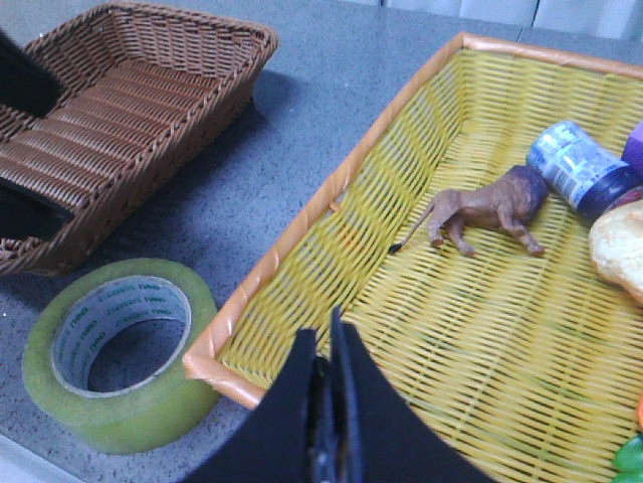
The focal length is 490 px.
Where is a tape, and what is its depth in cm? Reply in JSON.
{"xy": [142, 417], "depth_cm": 26.6}
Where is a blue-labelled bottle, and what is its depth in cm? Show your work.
Location: (593, 178)
Opposite edges: (543, 131), (619, 203)
Apparent size = sqrt((619 - 543)**2 + (203 - 131)**2) = 105 px
Actual size ~ 7.9 cm
Distance from the camera = focal length * actual size / apparent size = 490 * 7.9 / 105 = 36.9 cm
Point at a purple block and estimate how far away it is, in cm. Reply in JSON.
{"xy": [633, 153], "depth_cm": 36.2}
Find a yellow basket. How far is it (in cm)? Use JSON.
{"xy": [509, 347], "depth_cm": 31.5}
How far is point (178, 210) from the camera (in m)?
0.43
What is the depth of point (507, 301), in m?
0.34
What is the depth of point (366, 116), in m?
0.51
